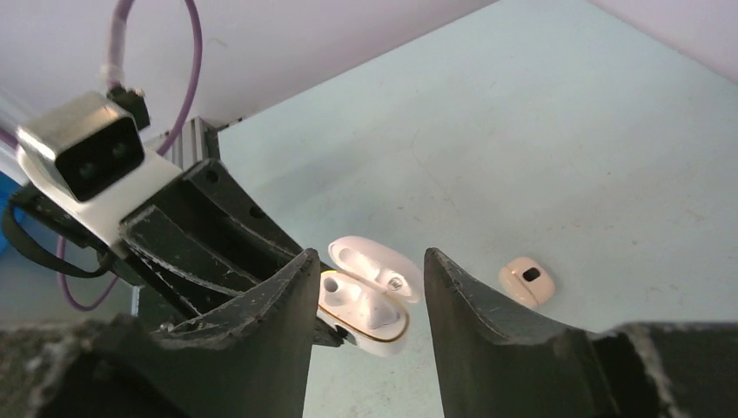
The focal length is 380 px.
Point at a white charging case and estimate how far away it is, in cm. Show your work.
Pixel: (375, 282)
Edges: (350, 341), (384, 247)
Apparent span = √((384 - 350)² + (341 - 247)²) = 100 px
Actual span ≈ 4.8 cm
Depth = focal length · actual span / apparent span = 380 · 4.8 / 100 = 18.2 cm
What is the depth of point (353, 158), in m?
0.588
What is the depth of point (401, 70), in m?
0.687
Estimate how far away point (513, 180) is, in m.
0.487
